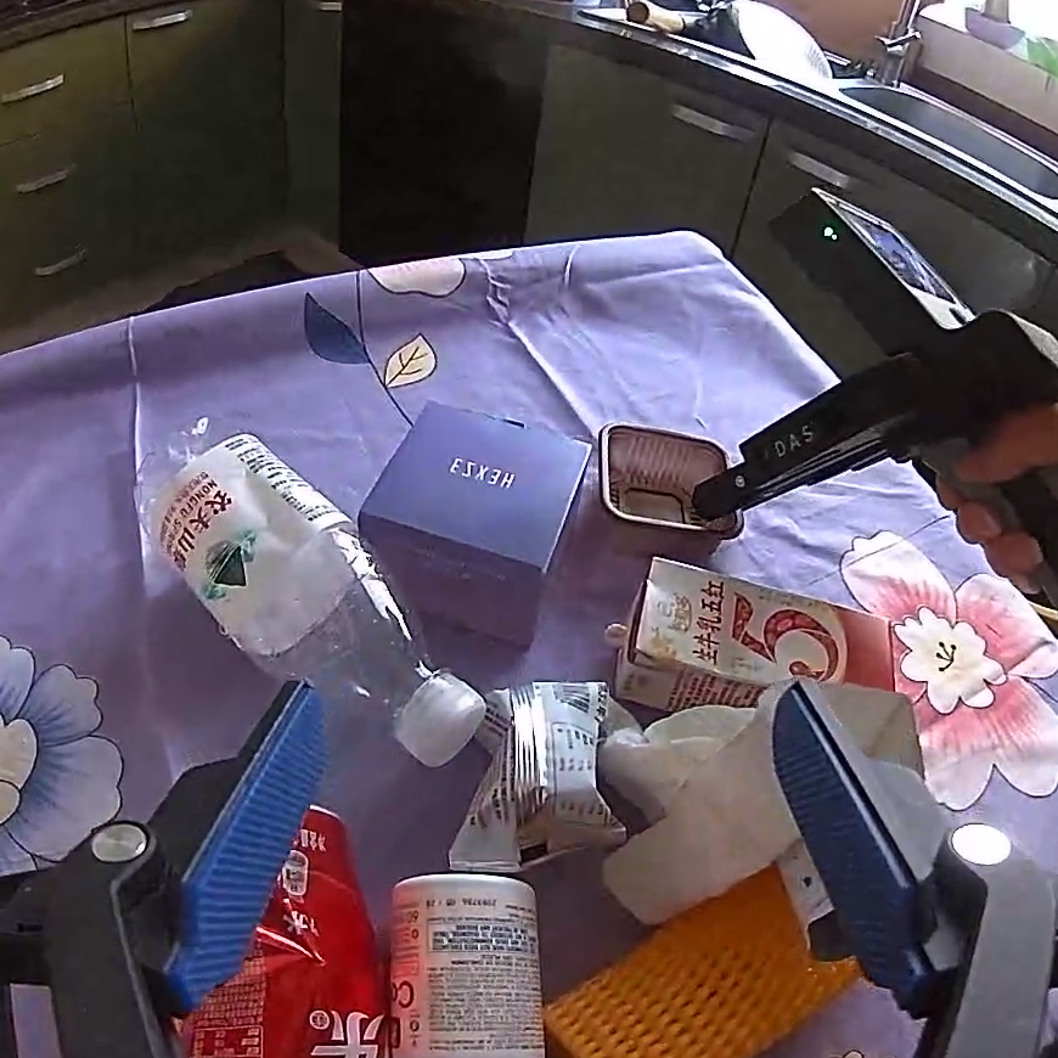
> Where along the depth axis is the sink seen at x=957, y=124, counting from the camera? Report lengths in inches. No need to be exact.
~38in
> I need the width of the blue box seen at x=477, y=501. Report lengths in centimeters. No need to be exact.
~8cm
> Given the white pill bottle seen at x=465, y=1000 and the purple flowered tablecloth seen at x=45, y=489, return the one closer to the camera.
the white pill bottle
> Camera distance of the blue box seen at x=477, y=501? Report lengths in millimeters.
~294mm
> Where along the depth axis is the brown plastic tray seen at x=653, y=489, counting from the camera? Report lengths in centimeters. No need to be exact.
~36cm
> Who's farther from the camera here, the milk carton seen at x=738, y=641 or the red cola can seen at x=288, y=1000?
the milk carton
